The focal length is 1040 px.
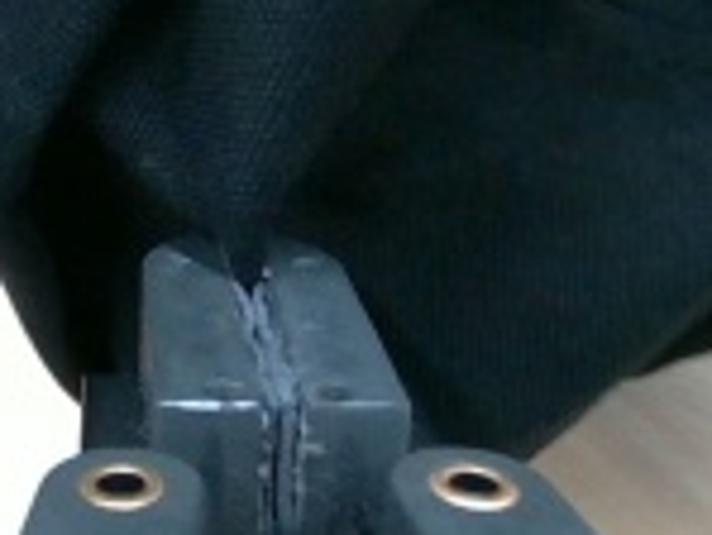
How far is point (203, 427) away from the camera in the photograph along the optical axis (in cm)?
7.9

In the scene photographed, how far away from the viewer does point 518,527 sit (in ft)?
0.230

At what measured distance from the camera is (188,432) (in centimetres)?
7.9

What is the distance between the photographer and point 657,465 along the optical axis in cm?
21.7

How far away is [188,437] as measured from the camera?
0.079 metres

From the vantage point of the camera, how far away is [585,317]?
0.138 metres
